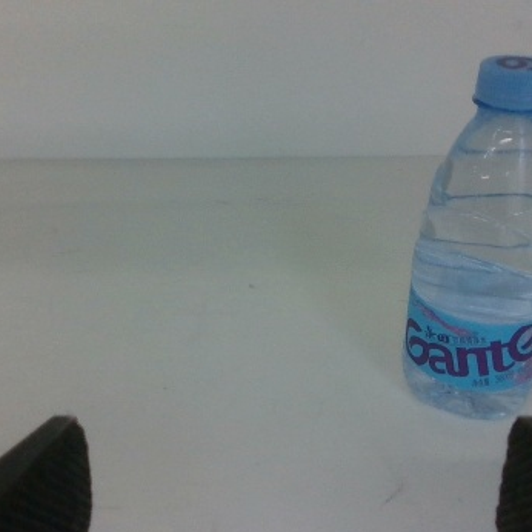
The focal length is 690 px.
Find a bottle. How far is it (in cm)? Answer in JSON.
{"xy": [492, 236], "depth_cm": 29.0}
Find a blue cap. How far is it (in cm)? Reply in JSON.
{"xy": [518, 79], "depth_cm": 26.0}
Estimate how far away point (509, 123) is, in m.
0.27
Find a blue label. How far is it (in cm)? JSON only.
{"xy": [478, 355], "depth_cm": 31.4}
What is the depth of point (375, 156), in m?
0.64
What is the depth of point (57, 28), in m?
0.58
